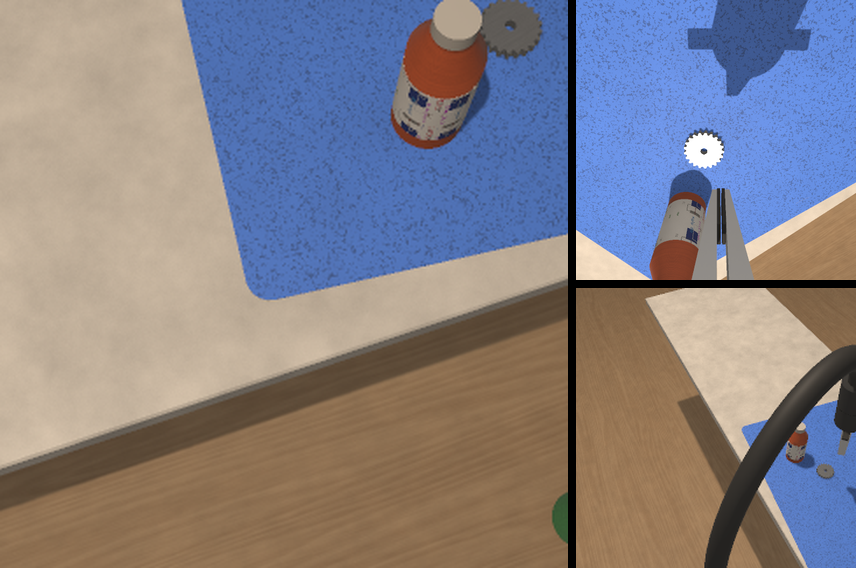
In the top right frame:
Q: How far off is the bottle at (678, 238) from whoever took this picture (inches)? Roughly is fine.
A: 9 in.
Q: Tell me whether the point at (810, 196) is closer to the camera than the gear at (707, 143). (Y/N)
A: N.
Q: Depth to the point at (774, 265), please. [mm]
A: 1675 mm.
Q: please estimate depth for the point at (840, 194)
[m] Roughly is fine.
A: 0.30 m.
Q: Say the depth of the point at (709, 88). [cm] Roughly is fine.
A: 24 cm.
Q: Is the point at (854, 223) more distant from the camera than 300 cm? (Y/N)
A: N.
